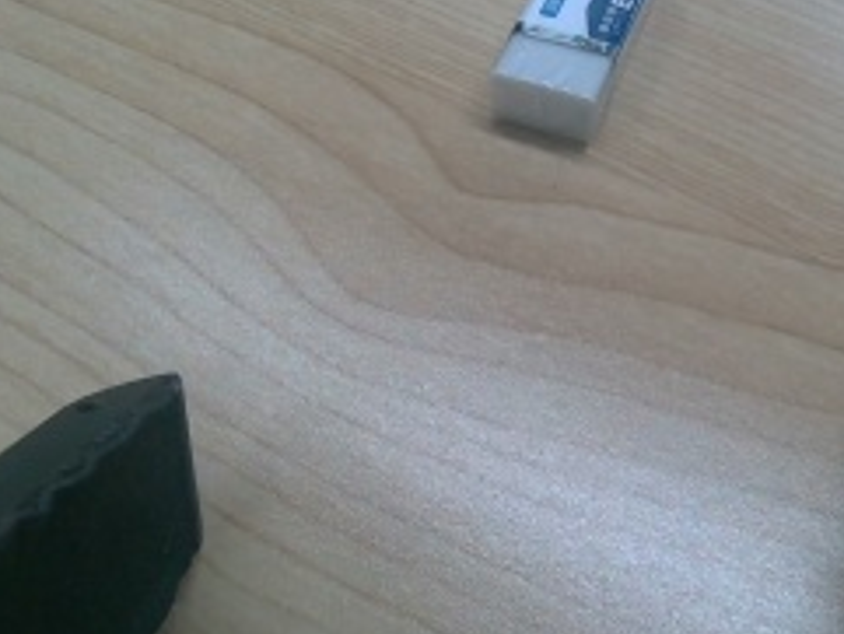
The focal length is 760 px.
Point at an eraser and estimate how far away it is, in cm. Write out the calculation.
Pixel: (586, 26)
Edges: (525, 6), (626, 45)
Span in pixels = sqrt((626 - 525)**2 + (45 - 6)**2) = 108 px
Actual span ~ 1.8 cm
Distance from the camera = focal length * actual span / span in pixels = 760 * 1.8 / 108 = 12.7 cm
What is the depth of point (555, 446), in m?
0.102
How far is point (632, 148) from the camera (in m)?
0.125
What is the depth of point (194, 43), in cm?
13.6
